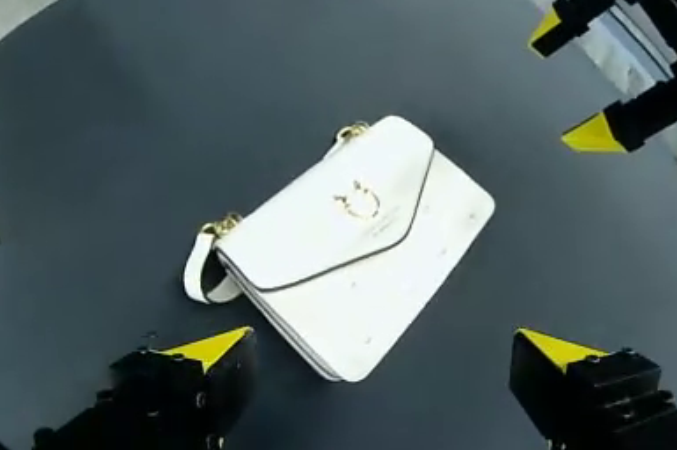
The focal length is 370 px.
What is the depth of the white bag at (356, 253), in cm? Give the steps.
Actual size ≈ 13.4 cm
Opposite edges: (280, 192), (423, 306)
Apparent size = √((423 - 280)² + (306 - 192)²) = 183 px
Depth = focal length × actual size / apparent size = 370 × 13.4 / 183 = 27.1 cm
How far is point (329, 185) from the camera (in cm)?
27.9
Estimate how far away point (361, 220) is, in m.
0.273
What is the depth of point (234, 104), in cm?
34.3
